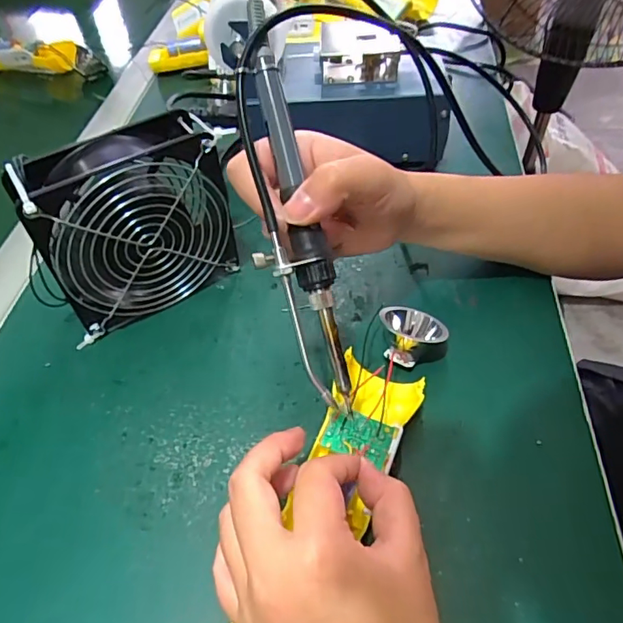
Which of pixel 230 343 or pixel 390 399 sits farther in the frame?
pixel 230 343

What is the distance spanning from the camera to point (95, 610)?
0.840ft

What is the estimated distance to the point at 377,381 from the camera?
32.6 centimetres

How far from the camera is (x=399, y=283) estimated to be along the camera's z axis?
15.09 inches

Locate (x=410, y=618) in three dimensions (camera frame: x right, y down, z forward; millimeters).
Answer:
(37, 116, 195)

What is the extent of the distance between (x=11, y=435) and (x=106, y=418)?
0.06 meters

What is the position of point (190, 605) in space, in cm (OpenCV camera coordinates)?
(-6.1, 14.7, 25.7)

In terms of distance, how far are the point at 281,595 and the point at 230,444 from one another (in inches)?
5.10

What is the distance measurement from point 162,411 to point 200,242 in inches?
4.62

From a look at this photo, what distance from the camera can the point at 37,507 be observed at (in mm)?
290

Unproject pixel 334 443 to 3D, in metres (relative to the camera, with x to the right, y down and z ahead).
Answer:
(0.012, 0.071, 0.279)

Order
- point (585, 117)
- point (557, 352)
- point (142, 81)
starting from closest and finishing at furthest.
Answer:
point (557, 352), point (142, 81), point (585, 117)

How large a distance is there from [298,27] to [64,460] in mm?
478

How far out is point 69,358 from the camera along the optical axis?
1.156 ft

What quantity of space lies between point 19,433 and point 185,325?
0.405 ft

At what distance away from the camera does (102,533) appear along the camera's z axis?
28.0cm

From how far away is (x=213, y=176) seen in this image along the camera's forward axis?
0.33 meters

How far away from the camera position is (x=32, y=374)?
1.132 feet

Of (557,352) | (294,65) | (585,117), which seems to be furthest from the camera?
(585,117)

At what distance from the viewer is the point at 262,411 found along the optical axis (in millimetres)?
322

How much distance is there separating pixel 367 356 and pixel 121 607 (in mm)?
199

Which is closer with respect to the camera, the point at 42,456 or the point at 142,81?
the point at 42,456
